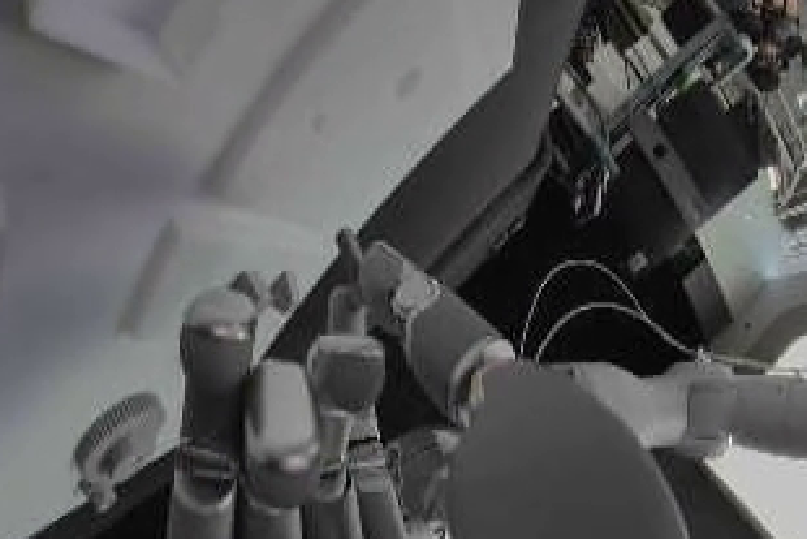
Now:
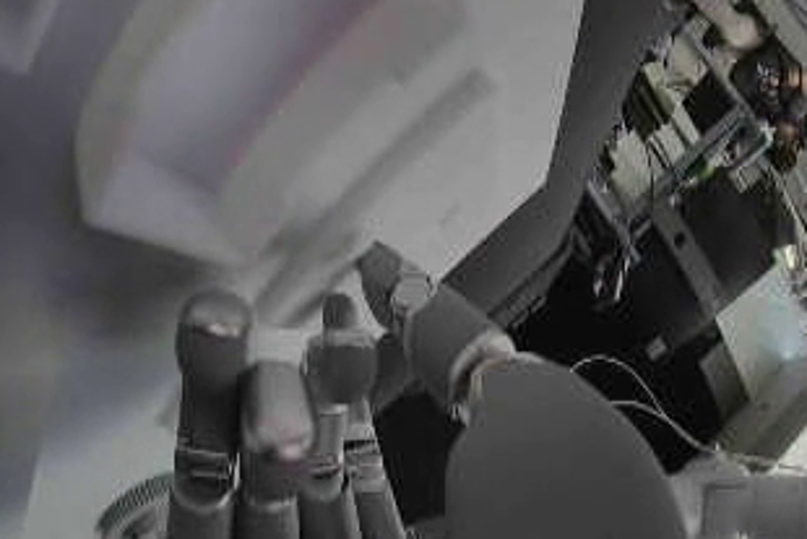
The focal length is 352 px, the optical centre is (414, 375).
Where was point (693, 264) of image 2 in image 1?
[674, 176]
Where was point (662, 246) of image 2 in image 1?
[642, 160]
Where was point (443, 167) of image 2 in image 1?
[397, 23]
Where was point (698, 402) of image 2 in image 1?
[681, 314]
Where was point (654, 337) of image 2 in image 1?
[635, 252]
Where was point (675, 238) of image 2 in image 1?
[655, 149]
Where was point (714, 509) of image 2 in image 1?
[699, 410]
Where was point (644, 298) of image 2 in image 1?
[624, 213]
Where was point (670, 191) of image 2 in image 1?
[649, 103]
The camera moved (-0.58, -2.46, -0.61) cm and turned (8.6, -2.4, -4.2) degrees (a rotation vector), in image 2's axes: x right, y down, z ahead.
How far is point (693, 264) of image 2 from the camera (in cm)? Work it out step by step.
In image 1: (674, 176)
Lens distortion: too large to triangulate
Depth by eye ~ 90.6 cm
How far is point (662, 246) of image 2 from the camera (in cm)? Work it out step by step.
In image 1: (642, 160)
Lens distortion: too large to triangulate
Depth by eye ~ 100.7 cm
